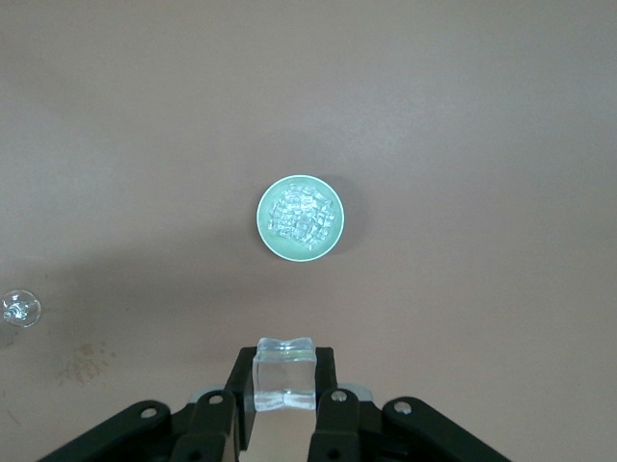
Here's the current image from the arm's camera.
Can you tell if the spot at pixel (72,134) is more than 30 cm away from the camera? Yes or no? Yes
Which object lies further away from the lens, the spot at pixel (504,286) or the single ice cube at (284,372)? The spot at pixel (504,286)
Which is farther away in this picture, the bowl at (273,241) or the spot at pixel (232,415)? The bowl at (273,241)
